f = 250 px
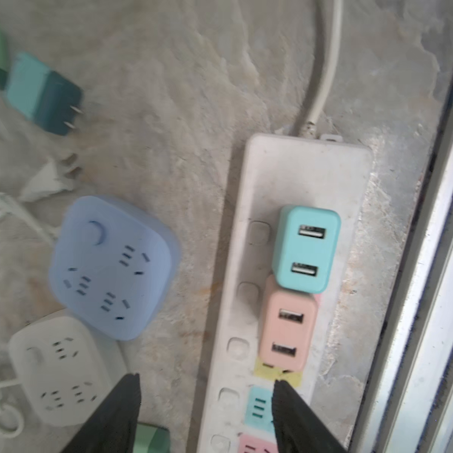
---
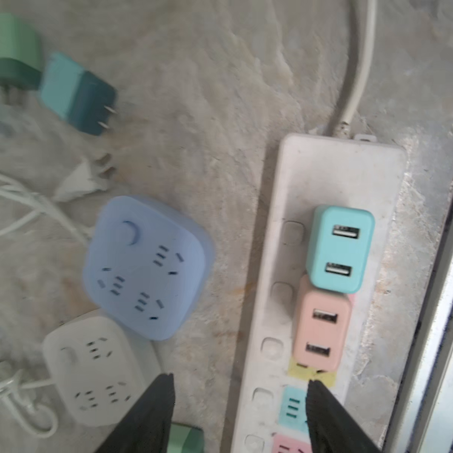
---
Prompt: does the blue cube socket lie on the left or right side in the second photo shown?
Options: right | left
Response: left

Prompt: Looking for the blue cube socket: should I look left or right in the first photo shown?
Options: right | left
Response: left

